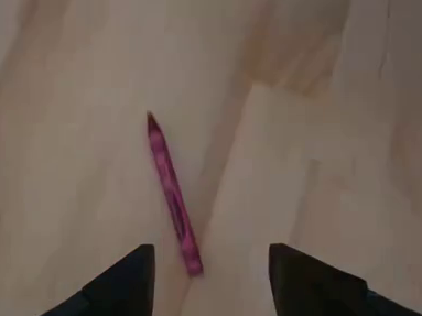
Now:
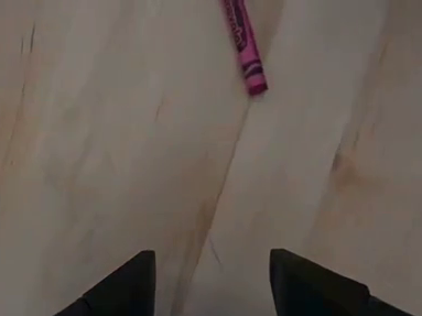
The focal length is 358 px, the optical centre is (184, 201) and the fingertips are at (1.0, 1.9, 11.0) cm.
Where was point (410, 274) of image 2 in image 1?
out of view
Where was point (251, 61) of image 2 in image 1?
[190, 248]
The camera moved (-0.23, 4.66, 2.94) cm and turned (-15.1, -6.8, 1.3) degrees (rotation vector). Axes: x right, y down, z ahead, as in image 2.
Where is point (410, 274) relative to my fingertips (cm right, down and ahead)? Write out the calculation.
Same point in image 1: out of view, so can't triangulate
Estimated depth ≈ 17.4 cm
Right of the camera = (x − centre x) × depth ÷ focal length = (410 − 184) × 17.4 ÷ 358 = 11.0 cm
Down from the camera = (y − centre y) × depth ÷ focal length = (274 − 201) × 17.4 ÷ 358 = 3.5 cm
Offset = (right, down, depth) − fingertips = (11.0, 3.5, 17.4) − (1.0, 1.9, 11.0) = (10.0, 1.6, 6.4) cm
Between the fingers? no
